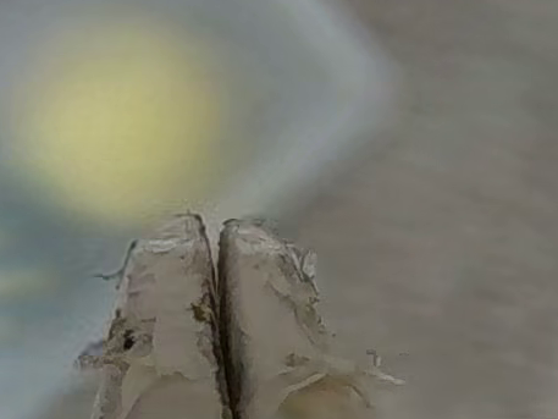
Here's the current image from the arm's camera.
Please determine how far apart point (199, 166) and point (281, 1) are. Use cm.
about 6.7 cm
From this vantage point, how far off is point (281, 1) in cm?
about 30.3 cm
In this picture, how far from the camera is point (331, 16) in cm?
about 30.8 cm
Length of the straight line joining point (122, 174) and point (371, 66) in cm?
about 10.2 cm
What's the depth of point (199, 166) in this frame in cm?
about 31.0 cm
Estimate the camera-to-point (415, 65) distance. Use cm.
about 31.8 cm
